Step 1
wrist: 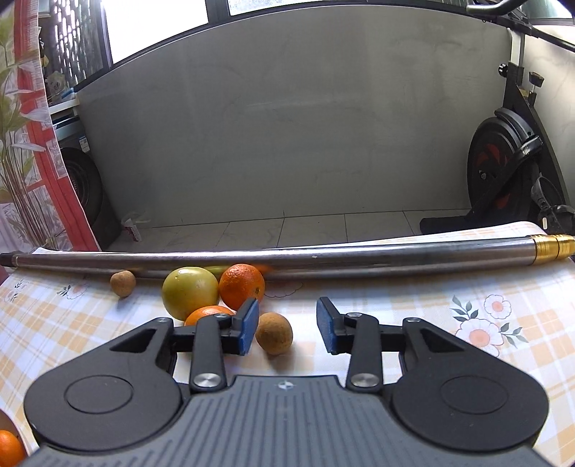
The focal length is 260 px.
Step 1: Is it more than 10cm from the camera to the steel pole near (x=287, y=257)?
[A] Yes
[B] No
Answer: [A] Yes
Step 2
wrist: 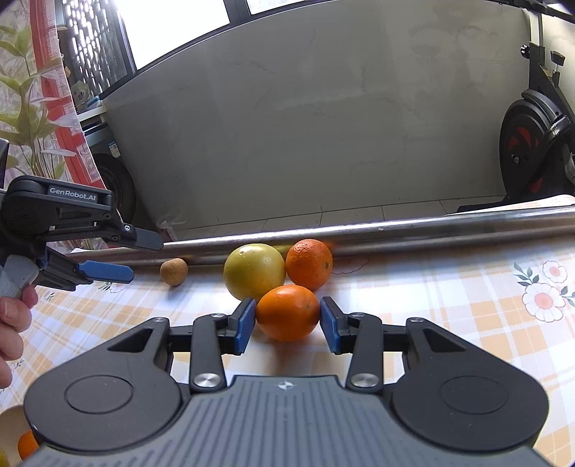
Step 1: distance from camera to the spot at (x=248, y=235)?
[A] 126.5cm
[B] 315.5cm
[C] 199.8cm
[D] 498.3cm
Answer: [A] 126.5cm
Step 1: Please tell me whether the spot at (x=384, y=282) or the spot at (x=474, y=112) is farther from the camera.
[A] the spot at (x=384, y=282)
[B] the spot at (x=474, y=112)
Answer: [B] the spot at (x=474, y=112)
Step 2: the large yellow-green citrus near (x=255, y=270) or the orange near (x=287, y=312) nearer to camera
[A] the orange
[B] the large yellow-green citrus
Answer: [A] the orange
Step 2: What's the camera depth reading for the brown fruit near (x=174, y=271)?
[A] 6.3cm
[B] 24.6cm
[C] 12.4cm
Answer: [B] 24.6cm
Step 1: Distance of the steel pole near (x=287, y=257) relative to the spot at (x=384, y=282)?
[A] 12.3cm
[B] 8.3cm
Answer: [B] 8.3cm
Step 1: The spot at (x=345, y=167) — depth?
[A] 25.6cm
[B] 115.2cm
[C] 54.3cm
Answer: [B] 115.2cm
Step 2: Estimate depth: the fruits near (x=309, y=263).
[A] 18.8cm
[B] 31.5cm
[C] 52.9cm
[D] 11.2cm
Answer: [A] 18.8cm
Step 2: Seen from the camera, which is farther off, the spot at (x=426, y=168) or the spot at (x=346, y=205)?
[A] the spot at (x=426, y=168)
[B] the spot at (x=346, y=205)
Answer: [B] the spot at (x=346, y=205)
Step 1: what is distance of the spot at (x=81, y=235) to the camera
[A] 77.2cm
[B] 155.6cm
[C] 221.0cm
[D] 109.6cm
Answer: [A] 77.2cm
